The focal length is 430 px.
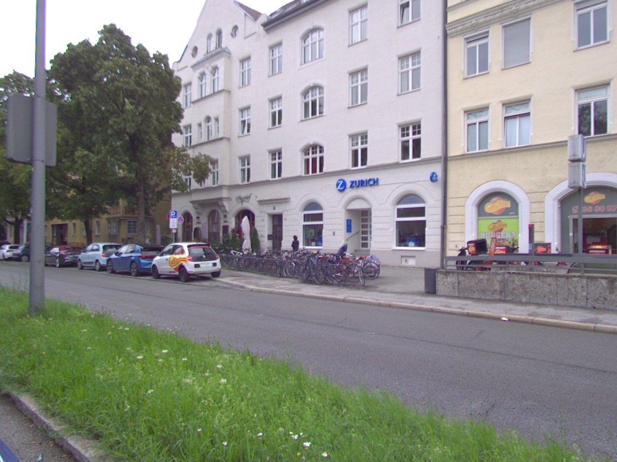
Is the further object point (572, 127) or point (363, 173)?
point (363, 173)

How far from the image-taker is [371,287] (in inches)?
560

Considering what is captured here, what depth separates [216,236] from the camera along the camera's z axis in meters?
33.3

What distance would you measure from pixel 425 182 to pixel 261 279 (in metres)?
9.46

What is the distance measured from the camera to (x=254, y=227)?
30.4 metres

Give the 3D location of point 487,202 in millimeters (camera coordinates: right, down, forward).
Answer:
(8136, -1289, 18967)

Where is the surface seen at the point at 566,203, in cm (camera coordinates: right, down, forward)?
(1050, -109, 1686)

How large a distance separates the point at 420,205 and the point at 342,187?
498cm

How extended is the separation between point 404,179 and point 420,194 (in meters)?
1.25

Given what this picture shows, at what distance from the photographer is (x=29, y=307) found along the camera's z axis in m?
6.59

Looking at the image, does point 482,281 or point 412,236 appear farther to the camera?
point 412,236

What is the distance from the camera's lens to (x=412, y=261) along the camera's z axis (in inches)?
840

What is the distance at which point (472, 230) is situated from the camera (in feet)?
62.9

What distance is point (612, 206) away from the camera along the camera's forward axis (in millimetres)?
15742

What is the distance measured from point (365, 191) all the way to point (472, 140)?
629cm

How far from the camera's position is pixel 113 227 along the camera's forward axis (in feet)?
153

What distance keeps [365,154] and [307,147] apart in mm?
3957

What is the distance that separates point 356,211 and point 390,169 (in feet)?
12.7

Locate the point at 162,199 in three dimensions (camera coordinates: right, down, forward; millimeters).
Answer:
(-16186, -3418, 48178)

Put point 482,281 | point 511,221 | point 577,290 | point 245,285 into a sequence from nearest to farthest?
point 577,290 < point 482,281 < point 245,285 < point 511,221

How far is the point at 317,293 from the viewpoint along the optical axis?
12.9 metres

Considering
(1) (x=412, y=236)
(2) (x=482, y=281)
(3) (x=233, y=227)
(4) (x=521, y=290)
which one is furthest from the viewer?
(3) (x=233, y=227)

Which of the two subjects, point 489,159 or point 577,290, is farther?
point 489,159
